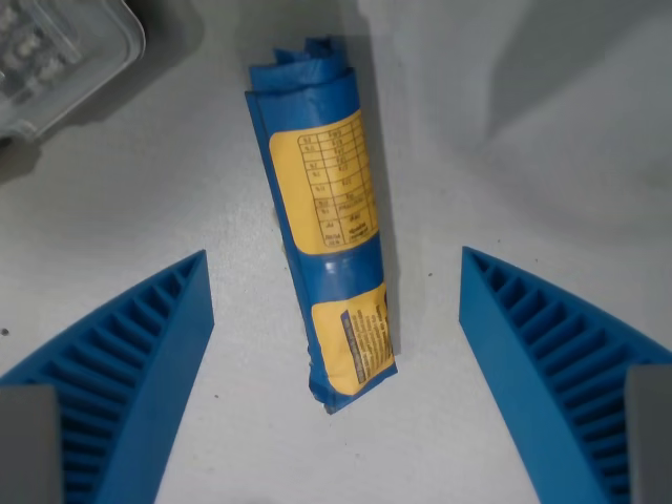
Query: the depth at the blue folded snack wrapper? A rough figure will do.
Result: 8 inches
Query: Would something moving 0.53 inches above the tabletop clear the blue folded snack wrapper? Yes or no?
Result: no
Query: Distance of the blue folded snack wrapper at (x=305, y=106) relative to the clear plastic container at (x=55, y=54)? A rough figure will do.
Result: 3 inches
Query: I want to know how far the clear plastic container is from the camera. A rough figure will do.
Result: 8 inches
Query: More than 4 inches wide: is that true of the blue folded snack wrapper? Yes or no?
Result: no
